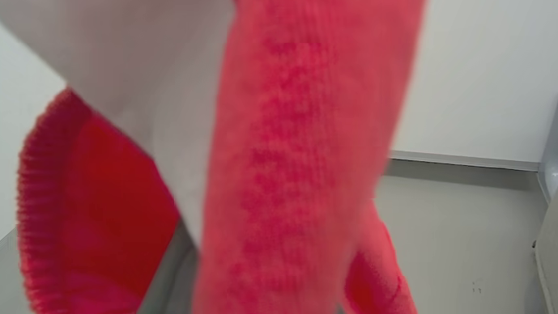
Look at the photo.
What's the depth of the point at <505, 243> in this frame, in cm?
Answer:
73.6 centimeters
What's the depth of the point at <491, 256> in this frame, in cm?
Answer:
71.5 centimeters
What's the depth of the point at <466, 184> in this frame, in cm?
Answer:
87.2 centimeters
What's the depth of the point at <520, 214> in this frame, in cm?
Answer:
78.8 centimeters
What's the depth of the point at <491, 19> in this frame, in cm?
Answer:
66.3 centimeters
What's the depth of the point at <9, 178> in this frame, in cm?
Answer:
69.9 centimeters
